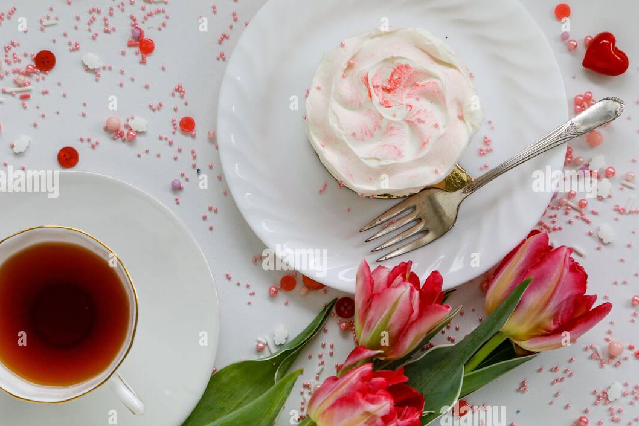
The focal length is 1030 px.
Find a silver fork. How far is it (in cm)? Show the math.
Position in the image: (447, 203)
Edge pixels: (372, 250), (621, 101)
Size in the image = √((621 − 372)² + (250 − 101)²) = 290 px
True size ≈ 14.9 cm
Distance = focal length × true size ÷ size in the image = 1030 × 14.9 ÷ 290 = 52.9 cm
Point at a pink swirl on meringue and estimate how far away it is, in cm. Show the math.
Position in the image: (391, 112)
Edge pixels: (315, 149), (467, 72)
Size in the image = √((467 − 315)² + (149 − 72)²) = 170 px
True size ≈ 8.4 cm
Distance = focal length × true size ÷ size in the image = 1030 × 8.4 ÷ 170 = 50.9 cm
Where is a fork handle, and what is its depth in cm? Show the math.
Position in the image: (557, 138)
Edge pixels: (462, 191), (621, 101)
Size in the image = √((621 − 462)² + (191 − 101)²) = 183 px
True size ≈ 9.2 cm
Distance = focal length × true size ÷ size in the image = 1030 × 9.2 ÷ 183 = 51.8 cm
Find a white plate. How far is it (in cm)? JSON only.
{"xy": [145, 362], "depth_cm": 50.8}
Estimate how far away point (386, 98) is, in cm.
51.0
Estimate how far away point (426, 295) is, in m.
0.479
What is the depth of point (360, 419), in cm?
45.4
